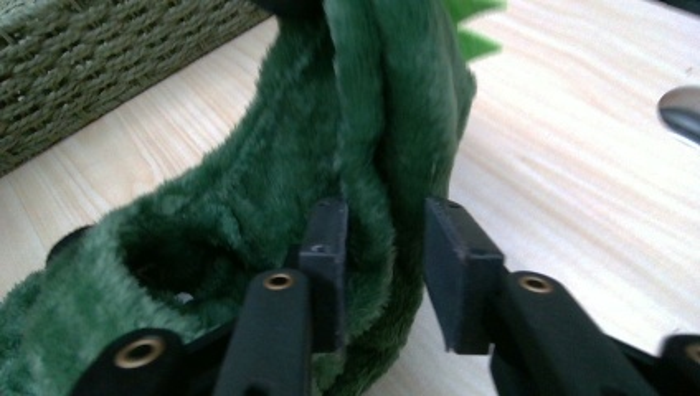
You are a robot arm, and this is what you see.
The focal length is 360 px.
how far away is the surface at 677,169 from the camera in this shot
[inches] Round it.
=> Approximately 8 in.
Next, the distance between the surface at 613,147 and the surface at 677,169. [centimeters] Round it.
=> Approximately 3 cm.
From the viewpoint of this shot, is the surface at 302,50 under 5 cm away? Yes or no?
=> No.
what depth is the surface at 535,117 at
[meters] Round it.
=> Approximately 0.22 m.
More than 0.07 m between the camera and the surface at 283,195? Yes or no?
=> Yes.
